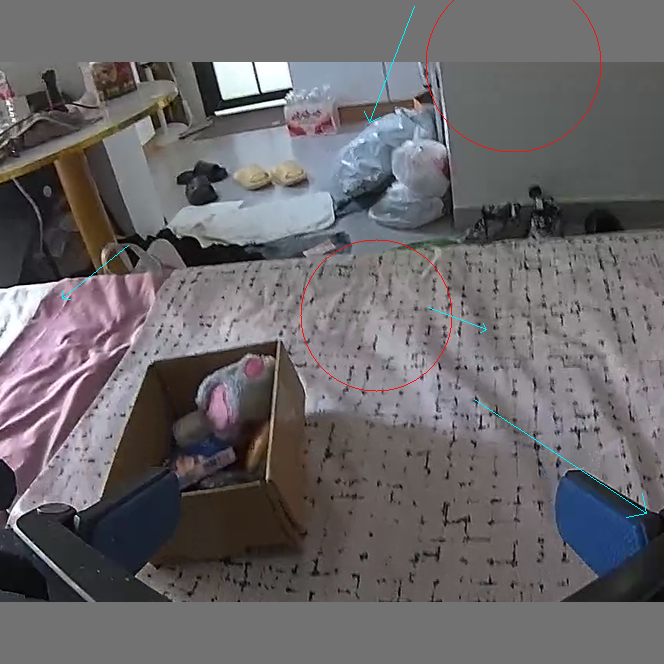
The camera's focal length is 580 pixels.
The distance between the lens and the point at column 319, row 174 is 2.37 metres.
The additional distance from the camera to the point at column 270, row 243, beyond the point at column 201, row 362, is 1.33 metres.
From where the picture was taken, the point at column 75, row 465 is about 0.64 metres away.
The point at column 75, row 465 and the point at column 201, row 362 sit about 0.21 metres from each other.
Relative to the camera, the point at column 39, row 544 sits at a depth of 0.08 metres.
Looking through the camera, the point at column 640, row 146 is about 1.55 metres away.
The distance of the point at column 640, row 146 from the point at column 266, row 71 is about 2.42 metres.
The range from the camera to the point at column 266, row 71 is 3.28 metres.
